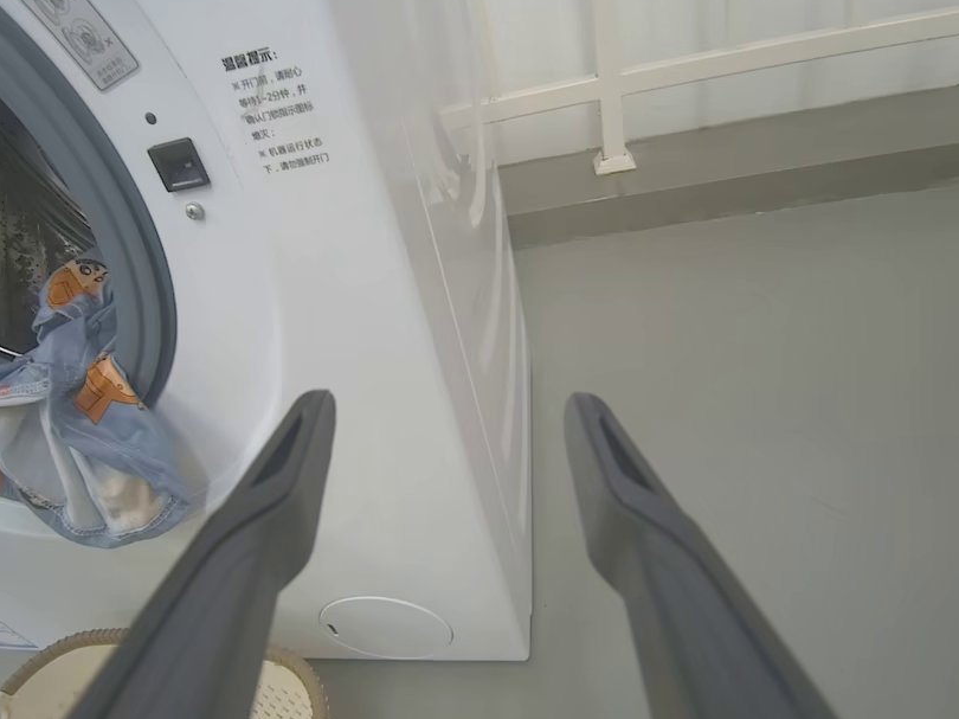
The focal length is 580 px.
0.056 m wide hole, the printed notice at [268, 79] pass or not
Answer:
Yes.
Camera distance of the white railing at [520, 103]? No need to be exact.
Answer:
1.05 m.
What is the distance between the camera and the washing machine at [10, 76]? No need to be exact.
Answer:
0.25 m.
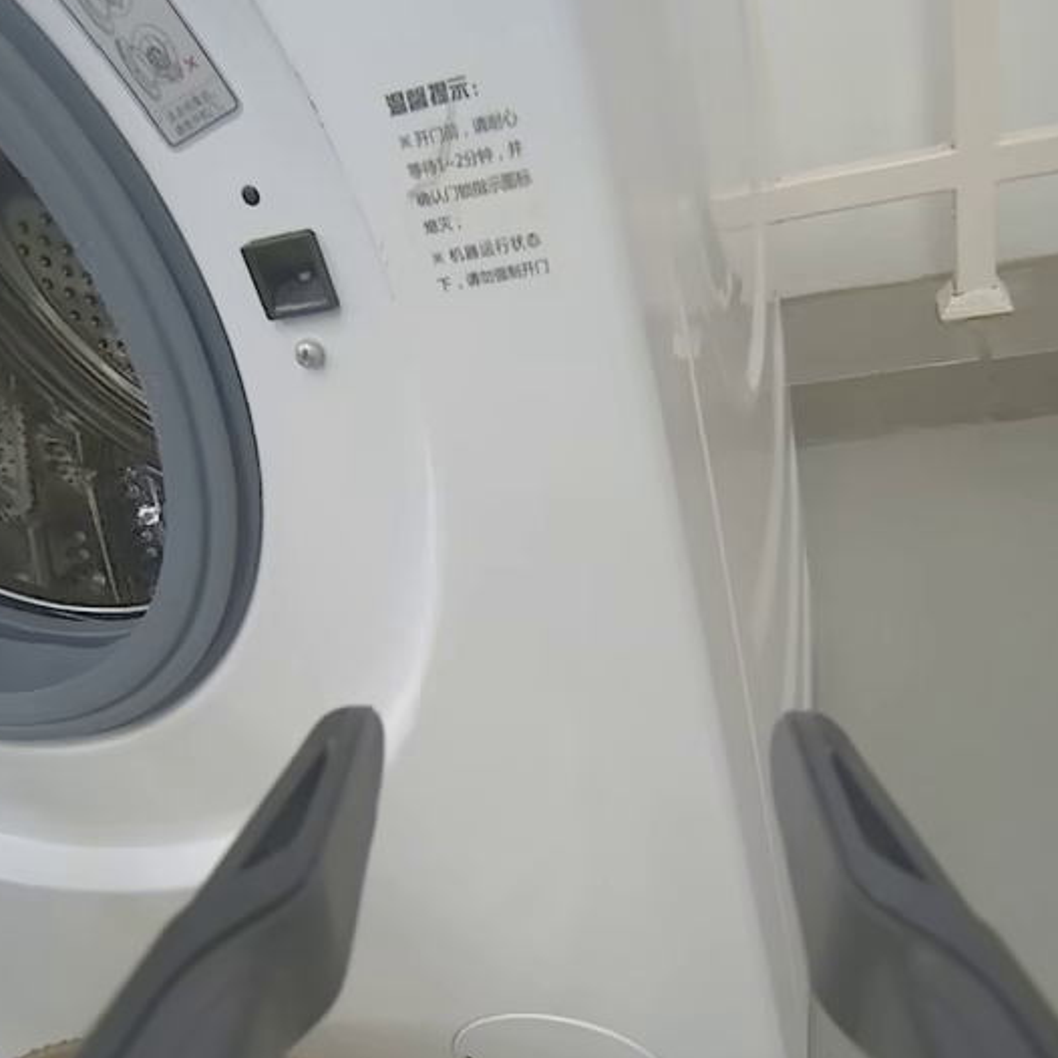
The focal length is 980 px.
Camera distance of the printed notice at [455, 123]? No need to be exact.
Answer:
0.22 m.
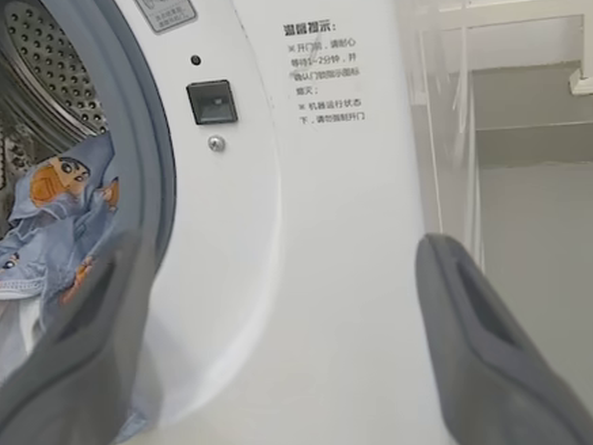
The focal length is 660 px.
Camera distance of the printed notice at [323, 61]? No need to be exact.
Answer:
0.28 m.
